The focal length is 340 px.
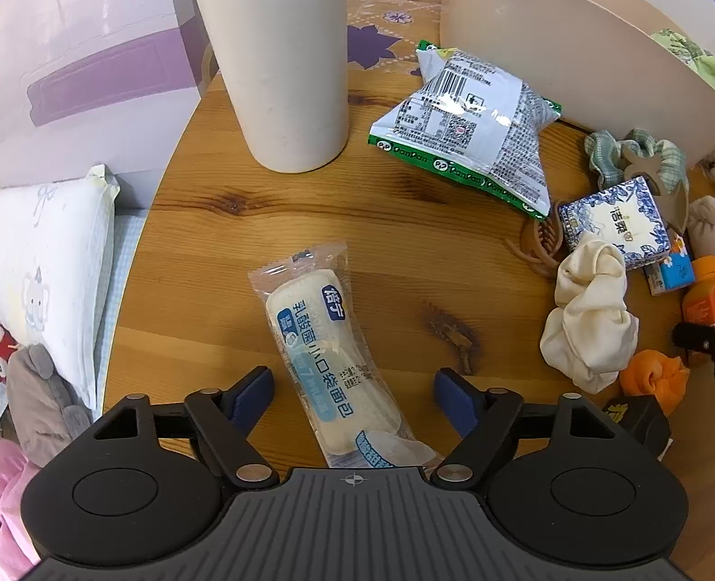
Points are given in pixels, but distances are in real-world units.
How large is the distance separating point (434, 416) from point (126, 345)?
6.60 inches

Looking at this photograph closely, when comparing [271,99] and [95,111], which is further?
[95,111]

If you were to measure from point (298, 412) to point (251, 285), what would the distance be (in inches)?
2.68

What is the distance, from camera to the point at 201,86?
304 mm

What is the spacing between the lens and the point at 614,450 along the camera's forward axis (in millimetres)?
55

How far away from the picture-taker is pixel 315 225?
0.18 meters

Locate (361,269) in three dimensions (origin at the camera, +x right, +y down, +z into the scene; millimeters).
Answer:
(2, -11, 171)

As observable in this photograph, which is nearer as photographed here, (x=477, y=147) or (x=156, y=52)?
(x=477, y=147)

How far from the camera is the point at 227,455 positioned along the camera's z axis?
2.52 inches

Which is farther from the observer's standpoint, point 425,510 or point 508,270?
point 508,270

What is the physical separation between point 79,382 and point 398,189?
22.81 inches

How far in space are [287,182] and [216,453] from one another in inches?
6.12

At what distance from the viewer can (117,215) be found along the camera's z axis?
20.03 inches

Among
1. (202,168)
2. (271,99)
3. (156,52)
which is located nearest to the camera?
(271,99)

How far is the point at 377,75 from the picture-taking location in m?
0.22

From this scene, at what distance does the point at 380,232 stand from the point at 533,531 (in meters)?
0.15

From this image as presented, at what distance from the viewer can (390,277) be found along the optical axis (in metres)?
0.17

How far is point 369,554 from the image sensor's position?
1.58 inches

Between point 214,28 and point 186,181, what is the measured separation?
0.11 m

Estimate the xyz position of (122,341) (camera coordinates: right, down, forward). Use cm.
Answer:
(-13.2, 2.8, 15.4)

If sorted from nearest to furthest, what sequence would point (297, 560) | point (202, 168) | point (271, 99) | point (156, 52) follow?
point (297, 560)
point (271, 99)
point (202, 168)
point (156, 52)

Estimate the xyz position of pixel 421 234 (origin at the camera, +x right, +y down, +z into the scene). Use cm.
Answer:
(3.5, -3.0, 17.7)

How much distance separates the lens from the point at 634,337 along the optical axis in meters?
0.12
